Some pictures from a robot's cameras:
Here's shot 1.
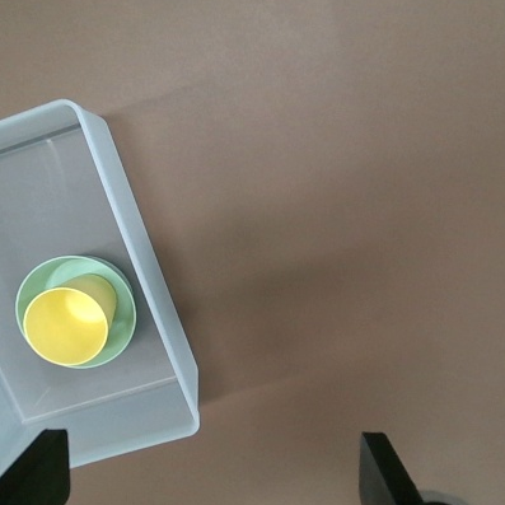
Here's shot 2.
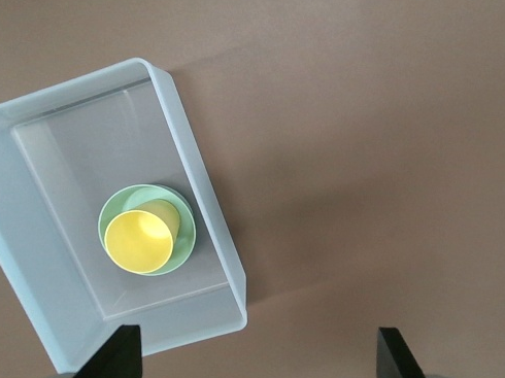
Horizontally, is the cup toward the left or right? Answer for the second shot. Left
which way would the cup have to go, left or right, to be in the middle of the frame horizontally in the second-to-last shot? Right
